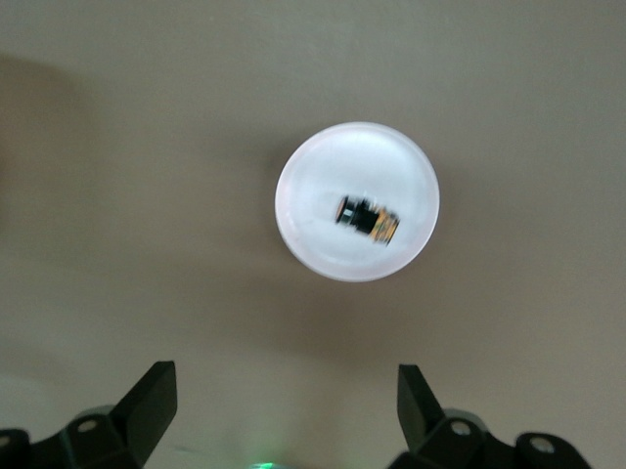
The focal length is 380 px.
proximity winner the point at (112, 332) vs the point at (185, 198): The point at (185, 198).
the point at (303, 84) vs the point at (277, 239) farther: The point at (277, 239).
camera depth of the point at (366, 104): 16 inches.
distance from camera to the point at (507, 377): 20 inches.
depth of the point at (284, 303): 20 inches.
